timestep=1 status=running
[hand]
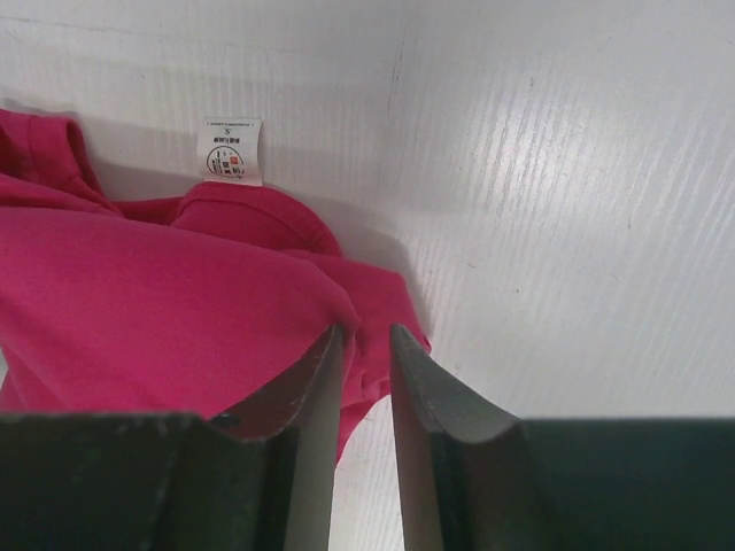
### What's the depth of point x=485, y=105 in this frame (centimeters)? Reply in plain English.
I'd say 16.7 centimetres.

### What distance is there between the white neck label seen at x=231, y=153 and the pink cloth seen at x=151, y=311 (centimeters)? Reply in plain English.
It's about 7.1 centimetres.

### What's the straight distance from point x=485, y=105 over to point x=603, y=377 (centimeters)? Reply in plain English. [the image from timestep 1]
That's roughly 13.7 centimetres.

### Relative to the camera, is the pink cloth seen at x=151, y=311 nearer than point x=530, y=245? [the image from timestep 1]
yep

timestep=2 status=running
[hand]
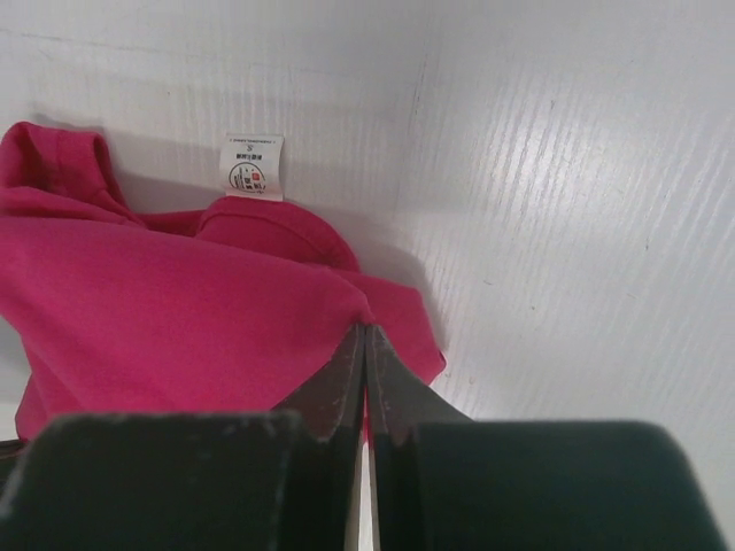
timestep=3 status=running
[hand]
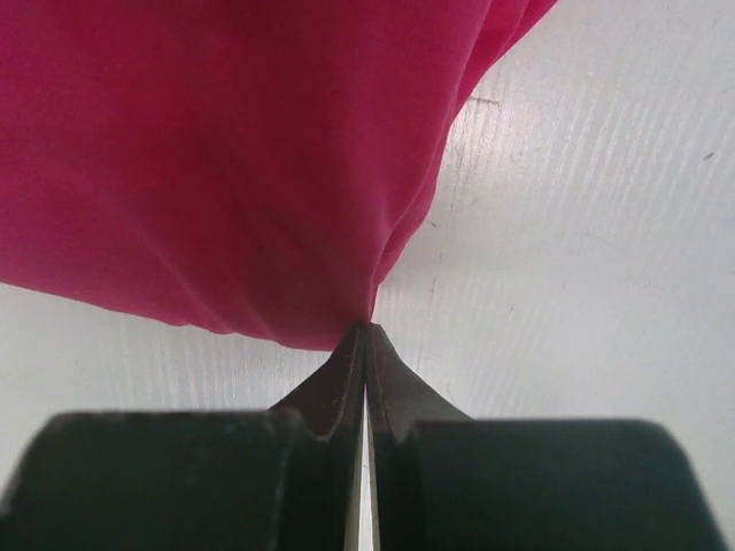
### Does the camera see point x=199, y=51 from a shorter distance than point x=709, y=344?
yep

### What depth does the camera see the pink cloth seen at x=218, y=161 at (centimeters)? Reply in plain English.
Roughly 9.8 centimetres from the viewpoint.

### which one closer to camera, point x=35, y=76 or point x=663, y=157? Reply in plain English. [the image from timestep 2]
Point x=663, y=157 sits closer.

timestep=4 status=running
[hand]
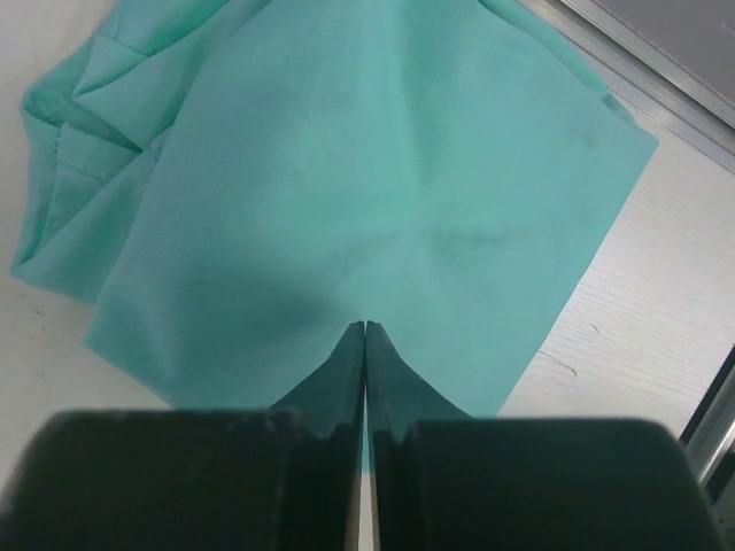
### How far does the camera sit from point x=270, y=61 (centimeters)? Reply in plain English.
Looks like 14.3 centimetres.

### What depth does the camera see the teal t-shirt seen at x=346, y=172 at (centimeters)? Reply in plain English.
Maybe 15.4 centimetres.

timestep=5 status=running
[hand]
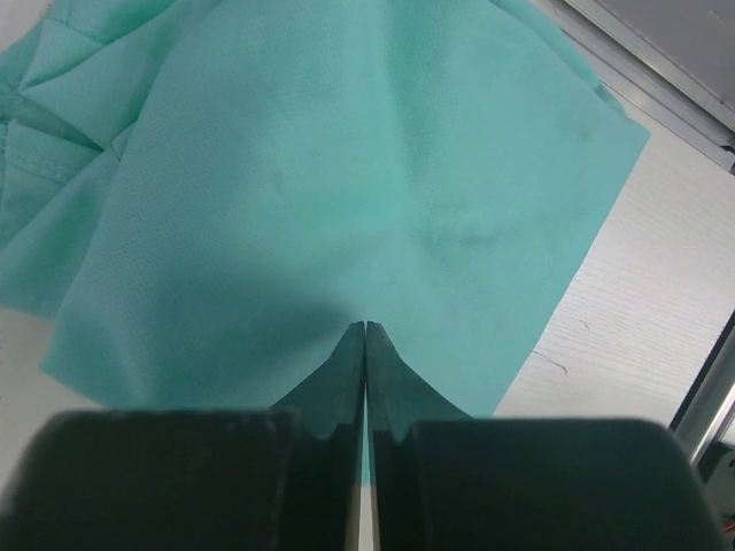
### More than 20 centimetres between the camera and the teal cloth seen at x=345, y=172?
nope

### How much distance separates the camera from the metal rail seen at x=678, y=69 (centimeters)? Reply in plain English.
The metal rail seen at x=678, y=69 sits about 23.3 centimetres away.

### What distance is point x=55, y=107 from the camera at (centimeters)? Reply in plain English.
Around 13.8 centimetres.

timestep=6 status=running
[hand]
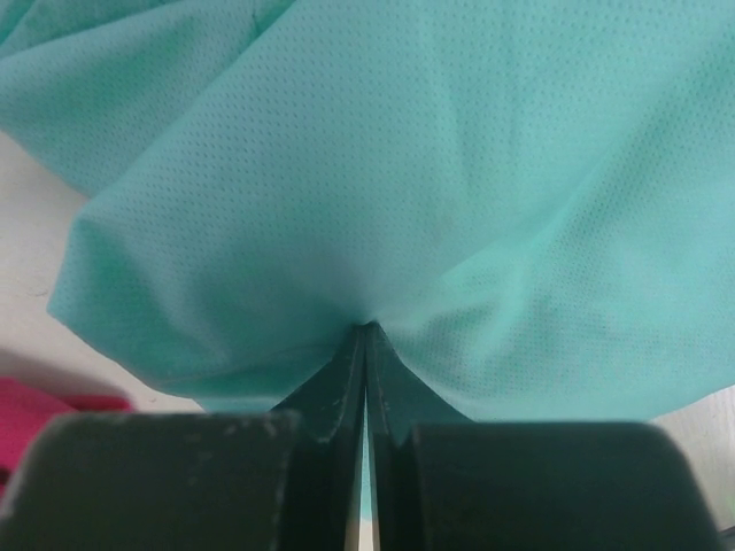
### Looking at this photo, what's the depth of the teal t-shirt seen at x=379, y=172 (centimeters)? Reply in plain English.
Maybe 12.3 centimetres.

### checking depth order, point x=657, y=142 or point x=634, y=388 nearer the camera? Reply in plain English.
Point x=657, y=142, by the look of it.

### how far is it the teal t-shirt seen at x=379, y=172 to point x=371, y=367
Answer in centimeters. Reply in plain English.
Estimated: 5.4 centimetres.

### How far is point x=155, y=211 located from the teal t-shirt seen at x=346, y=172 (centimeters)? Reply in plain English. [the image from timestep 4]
About 6.3 centimetres.

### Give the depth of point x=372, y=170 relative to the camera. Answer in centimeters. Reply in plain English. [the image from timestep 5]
Roughly 15.2 centimetres.

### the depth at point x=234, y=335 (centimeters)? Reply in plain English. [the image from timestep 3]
It's 17.3 centimetres away.

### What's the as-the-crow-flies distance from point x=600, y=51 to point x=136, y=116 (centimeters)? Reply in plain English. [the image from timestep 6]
Close to 12.0 centimetres.

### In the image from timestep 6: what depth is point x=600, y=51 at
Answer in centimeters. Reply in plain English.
11.3 centimetres, roughly.

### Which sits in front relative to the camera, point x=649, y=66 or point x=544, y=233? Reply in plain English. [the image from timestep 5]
Point x=544, y=233 is nearer.

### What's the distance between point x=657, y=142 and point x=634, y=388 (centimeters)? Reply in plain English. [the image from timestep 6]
Just about 9.4 centimetres.

